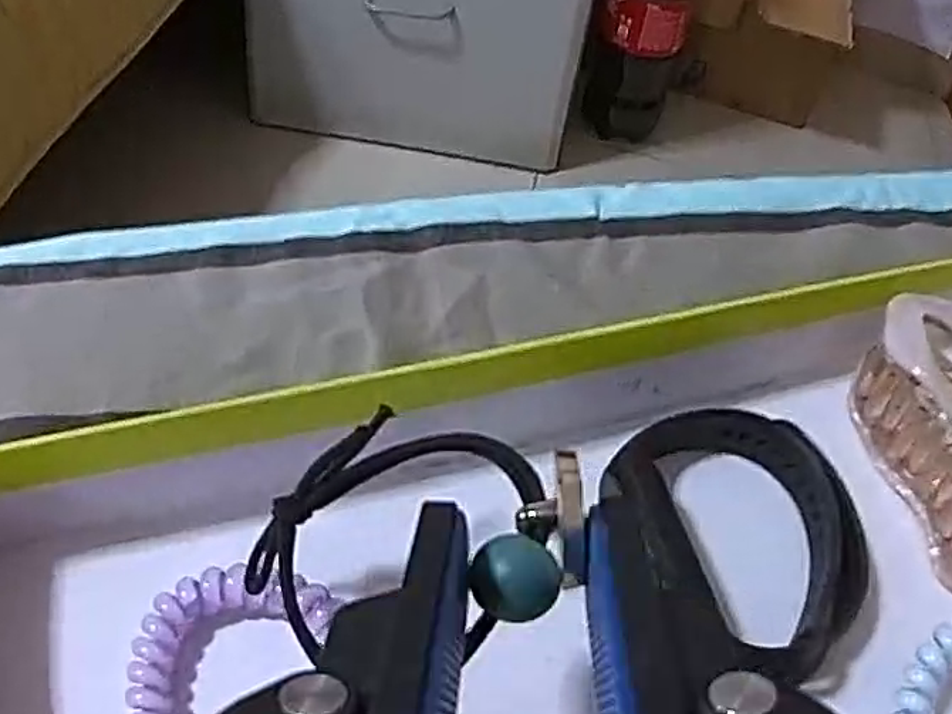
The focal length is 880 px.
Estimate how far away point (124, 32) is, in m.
0.710
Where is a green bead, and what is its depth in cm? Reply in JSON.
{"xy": [515, 578], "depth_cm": 11.8}
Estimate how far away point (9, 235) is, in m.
0.844
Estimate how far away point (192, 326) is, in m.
0.212
